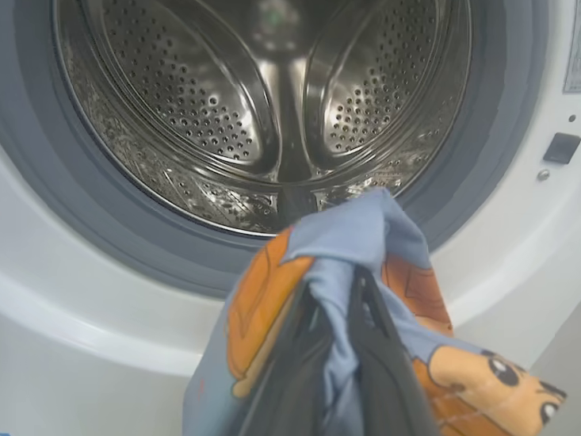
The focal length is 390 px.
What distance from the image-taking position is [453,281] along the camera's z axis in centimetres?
32.5

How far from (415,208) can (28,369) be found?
0.329 meters

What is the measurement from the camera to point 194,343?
13.82 inches

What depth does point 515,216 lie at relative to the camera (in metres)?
0.285

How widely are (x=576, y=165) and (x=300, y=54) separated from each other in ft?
1.196

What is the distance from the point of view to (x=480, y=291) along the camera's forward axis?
0.320 metres

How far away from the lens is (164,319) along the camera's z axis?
0.332 meters

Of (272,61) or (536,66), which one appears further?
(272,61)

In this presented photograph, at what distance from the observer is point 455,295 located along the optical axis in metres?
0.330

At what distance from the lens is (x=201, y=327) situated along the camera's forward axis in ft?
1.120

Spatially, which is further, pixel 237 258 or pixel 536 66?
pixel 237 258

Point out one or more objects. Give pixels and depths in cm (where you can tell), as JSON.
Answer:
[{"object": "washing machine", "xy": [256, 90], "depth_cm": 54.3}, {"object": "clothes", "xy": [353, 233]}]

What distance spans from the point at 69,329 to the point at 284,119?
0.370 m

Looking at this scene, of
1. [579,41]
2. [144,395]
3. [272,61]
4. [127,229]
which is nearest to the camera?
[579,41]

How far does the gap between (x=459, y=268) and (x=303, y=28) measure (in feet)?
1.162

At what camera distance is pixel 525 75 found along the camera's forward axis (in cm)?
21.5

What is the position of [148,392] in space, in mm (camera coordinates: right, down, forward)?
(-122, 153, 364)

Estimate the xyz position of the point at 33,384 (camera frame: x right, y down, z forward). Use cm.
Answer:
(-20.7, 13.5, 34.6)
